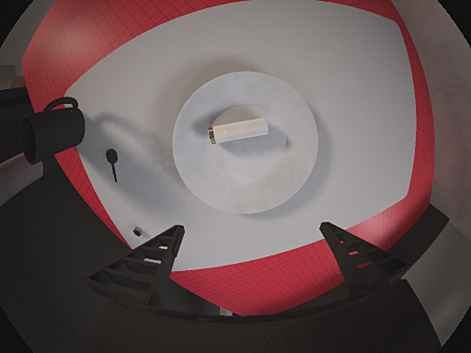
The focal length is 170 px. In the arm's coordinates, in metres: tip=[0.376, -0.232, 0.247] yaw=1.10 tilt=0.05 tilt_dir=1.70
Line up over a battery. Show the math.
Battery: pixel (237, 130)
Going straight down, the gripper lands at: (238, 152)
Gap right in the image ≈ -0.002 m
Gap up in the image ≈ 0.033 m
Image right, in the arm's axes = (cos(yaw), sin(yaw)) = (cos(1.10), sin(1.10)) = (0.454, 0.891)
Image up, in the arm's axes = (-sin(yaw), cos(yaw)) = (-0.891, 0.454)
Move = gap right · image right + gap up · image up = -0.002 · (0.454, 0.891) + 0.033 · (-0.891, 0.454) = (-0.030, 0.013) m
New position = tip + move = (0.376, -0.232) + (-0.030, 0.013) = (0.346, -0.219) m
Distance to move = √((-0.030)² + 0.013²) = 0.033 m
Lined up to begin with (within 0.02 m)? 0.033 ≥ 0.02, so no
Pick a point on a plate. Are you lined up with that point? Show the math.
Plate: pixel (250, 160)
Going straight down, the gripper lands at: (238, 152)
Gap right in the image ≈ 0.017 m
Gap up in the image ≈ -0.011 m
Image right, in the arm's axes = (cos(yaw), sin(yaw)) = (cos(1.10), sin(1.10)) = (0.454, 0.891)
Image up, in the arm's axes = (-sin(yaw), cos(yaw)) = (-0.891, 0.454)
Move = gap right · image right + gap up · image up = 0.017 · (0.454, 0.891) + (-0.011) · (-0.891, 0.454) = (0.018, 0.010) m
New position = tip + move = (0.376, -0.232) + (0.018, 0.010) = (0.394, -0.222) m
Distance to move = √(0.018² + 0.010²) = 0.021 m
Lined up (within 0.02 m)? 0.021 ≥ 0.02, so no
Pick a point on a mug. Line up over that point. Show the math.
Mug: pixel (61, 134)
Going straight down, the gripper lands at: (238, 152)
Gap right in the image ≈ -0.259 m
Gap up in the image ≈ 0.058 m
Image right, in the arm's axes = (cos(yaw), sin(yaw)) = (cos(1.10), sin(1.10)) = (0.454, 0.891)
Image up, in the arm's axes = (-sin(yaw), cos(yaw)) = (-0.891, 0.454)
Move = gap right · image right + gap up · image up = -0.259 · (0.454, 0.891) + 0.058 · (-0.891, 0.454) = (-0.169, -0.204) m
New position = tip + move = (0.376, -0.232) + (-0.169, -0.204) = (0.207, -0.436) m
Distance to move = √((-0.169)² + (-0.204)²) = 0.265 m
Lined up to begin with (within 0.02 m)? 0.265 ≥ 0.02, so no
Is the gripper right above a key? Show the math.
Key: pixel (112, 160)
Going straight down, the gripper lands at: (238, 152)
Gap right in the image ≈ -0.200 m
Gap up in the image ≈ -0.003 m
Image right, in the arm's axes = (cos(yaw), sin(yaw)) = (cos(1.10), sin(1.10)) = (0.454, 0.891)
Image up, in the arm's axes = (-sin(yaw), cos(yaw)) = (-0.891, 0.454)
Move = gap right · image right + gap up · image up = -0.200 · (0.454, 0.891) + (-0.003) · (-0.891, 0.454) = (-0.088, -0.180) m
New position = tip + move = (0.376, -0.232) + (-0.088, -0.180) = (0.288, -0.412) m
Distance to move = √((-0.088)² + (-0.180)²) = 0.200 m
Lined up (within 0.02 m)? 0.200 ≥ 0.02, so no
